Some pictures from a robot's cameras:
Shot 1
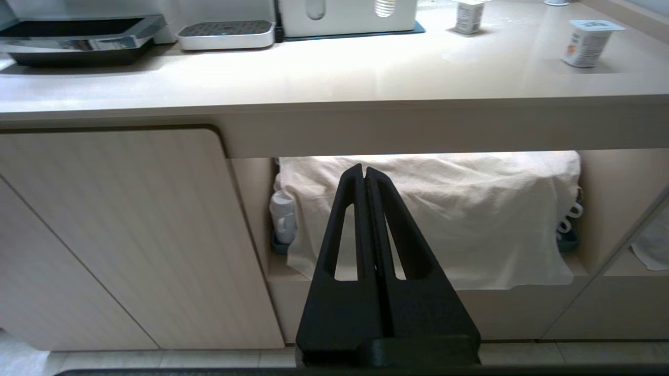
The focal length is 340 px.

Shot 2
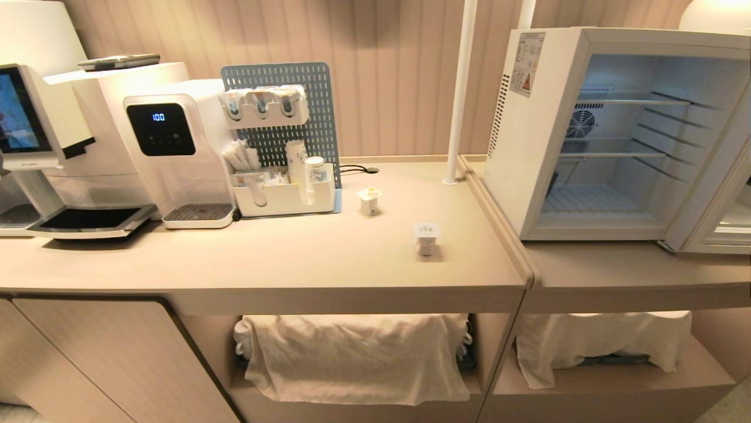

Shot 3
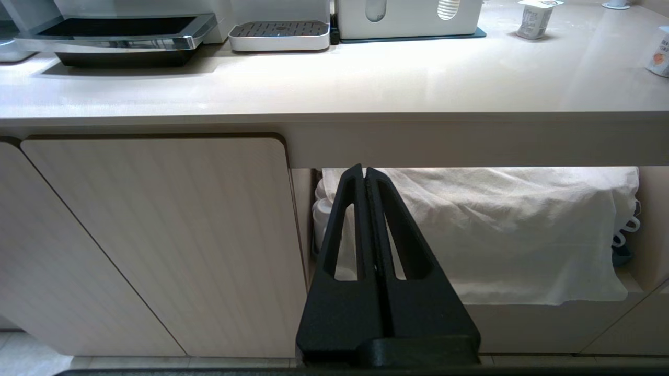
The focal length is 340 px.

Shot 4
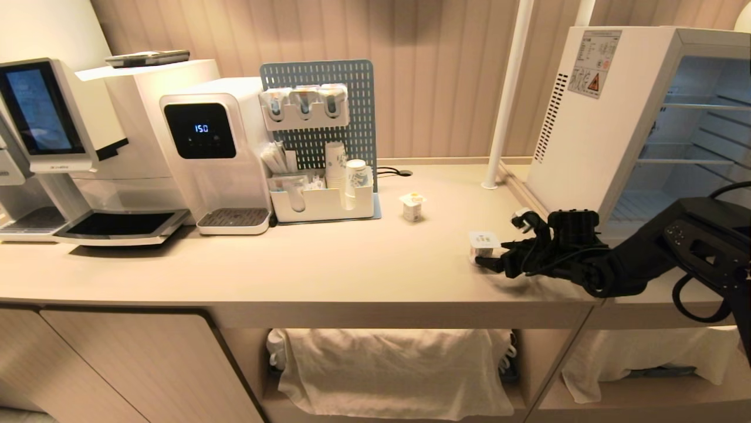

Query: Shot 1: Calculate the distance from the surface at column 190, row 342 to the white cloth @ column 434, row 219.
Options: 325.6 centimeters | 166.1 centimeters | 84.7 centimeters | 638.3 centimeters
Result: 84.7 centimeters
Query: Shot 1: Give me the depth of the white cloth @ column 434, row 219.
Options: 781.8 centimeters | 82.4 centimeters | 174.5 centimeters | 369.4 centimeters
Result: 82.4 centimeters
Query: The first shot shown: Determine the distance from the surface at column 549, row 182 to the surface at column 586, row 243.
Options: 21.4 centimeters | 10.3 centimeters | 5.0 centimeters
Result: 21.4 centimeters
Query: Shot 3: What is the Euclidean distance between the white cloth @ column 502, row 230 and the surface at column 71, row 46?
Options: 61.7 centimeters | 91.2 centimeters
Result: 91.2 centimeters
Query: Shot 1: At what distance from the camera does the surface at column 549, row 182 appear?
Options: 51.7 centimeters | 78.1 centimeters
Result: 78.1 centimeters
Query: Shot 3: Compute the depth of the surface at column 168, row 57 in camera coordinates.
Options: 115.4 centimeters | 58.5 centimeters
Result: 58.5 centimeters
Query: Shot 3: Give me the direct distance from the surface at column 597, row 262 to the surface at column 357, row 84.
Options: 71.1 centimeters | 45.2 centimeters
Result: 71.1 centimeters
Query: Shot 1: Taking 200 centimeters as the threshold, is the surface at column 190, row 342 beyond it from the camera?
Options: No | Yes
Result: No
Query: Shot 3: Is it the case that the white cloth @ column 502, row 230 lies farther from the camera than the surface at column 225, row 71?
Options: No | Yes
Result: Yes
